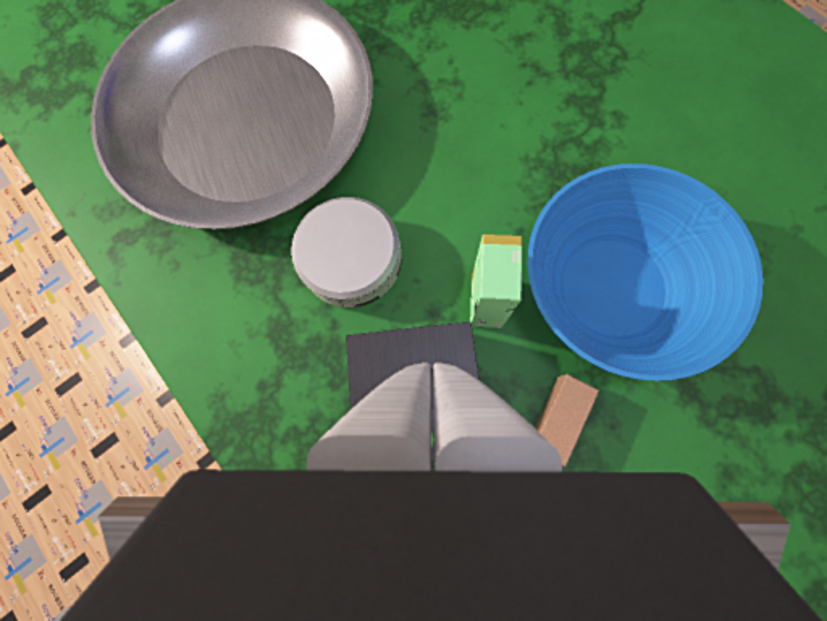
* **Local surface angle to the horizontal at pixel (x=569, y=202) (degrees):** 59
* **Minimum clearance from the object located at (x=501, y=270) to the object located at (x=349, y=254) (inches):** 2.3
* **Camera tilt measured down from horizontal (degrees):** 76
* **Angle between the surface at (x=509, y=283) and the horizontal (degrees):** 0
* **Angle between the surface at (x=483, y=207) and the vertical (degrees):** 90
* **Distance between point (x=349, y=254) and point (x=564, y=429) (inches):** 8.0
